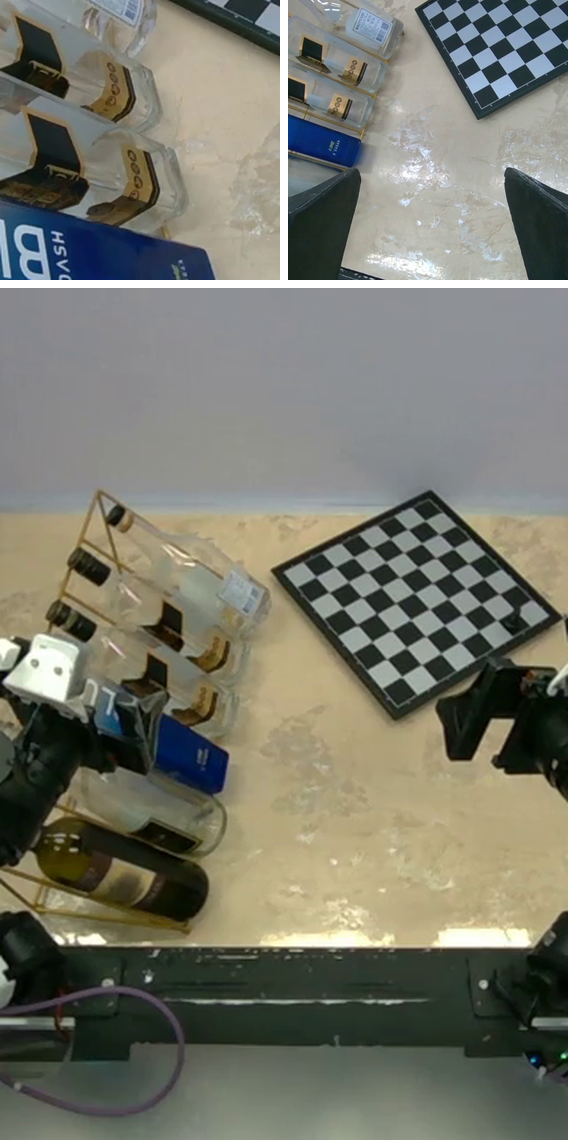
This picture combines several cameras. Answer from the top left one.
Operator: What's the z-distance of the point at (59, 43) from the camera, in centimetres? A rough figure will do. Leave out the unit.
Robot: 41
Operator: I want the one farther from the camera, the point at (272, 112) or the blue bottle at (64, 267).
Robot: point at (272, 112)
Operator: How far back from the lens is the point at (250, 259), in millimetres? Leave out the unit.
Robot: 466
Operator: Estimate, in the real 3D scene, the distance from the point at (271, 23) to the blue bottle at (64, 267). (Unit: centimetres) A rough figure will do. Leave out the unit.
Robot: 37
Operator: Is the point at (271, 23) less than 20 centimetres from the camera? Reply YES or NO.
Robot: NO
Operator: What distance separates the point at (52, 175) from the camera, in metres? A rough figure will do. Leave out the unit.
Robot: 0.35
